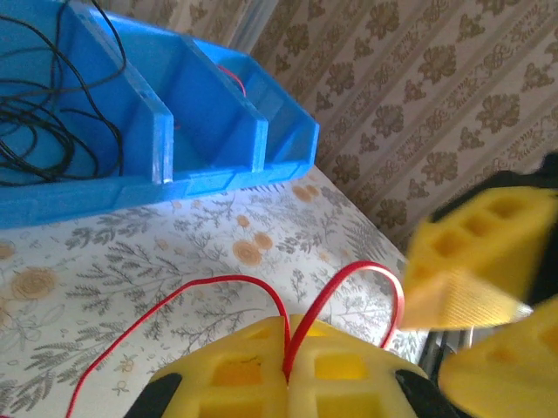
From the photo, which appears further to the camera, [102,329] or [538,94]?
[538,94]

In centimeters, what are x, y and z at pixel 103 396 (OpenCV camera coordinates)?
(-12.7, 13.3, 23.9)

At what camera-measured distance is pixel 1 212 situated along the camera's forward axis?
9.49 inches

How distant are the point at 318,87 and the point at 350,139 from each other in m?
0.139

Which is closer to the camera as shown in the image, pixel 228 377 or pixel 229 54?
pixel 228 377

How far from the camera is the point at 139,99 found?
1.058 ft

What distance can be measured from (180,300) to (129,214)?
0.369ft

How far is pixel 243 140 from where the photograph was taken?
45.4cm

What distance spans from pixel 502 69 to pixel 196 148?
53.5 centimetres

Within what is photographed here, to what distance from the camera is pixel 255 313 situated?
36.8 centimetres

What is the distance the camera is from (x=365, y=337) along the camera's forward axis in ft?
1.441

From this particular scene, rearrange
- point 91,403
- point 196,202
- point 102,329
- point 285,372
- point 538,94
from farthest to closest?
point 538,94 > point 196,202 > point 102,329 > point 91,403 > point 285,372

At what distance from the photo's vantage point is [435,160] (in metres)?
0.666

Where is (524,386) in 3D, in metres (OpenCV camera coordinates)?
(0.056, 0.041, 0.078)

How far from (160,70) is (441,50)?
1.633 feet

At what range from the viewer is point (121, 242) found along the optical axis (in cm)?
33.4

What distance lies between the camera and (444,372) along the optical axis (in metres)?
0.089
